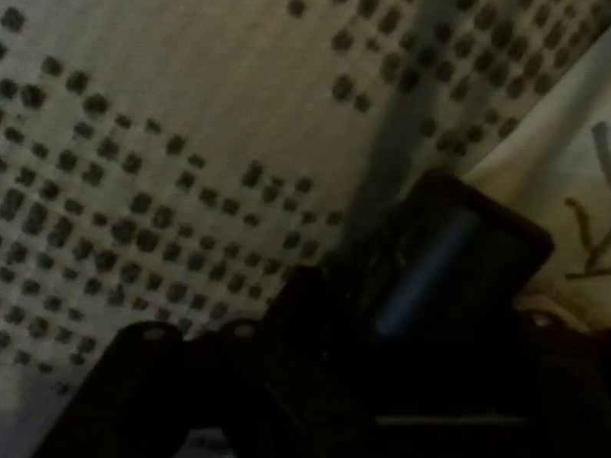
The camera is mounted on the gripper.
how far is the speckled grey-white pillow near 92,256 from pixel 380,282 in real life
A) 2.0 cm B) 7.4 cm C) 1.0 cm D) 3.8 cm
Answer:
B
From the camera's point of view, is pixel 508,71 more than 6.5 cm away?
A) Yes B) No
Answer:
A
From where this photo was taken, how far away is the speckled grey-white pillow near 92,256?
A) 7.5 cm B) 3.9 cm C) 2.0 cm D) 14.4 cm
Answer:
D
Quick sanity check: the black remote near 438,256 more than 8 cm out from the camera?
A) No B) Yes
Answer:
B
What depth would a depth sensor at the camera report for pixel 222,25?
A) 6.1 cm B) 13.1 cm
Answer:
B
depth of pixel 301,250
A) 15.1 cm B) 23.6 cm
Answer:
A
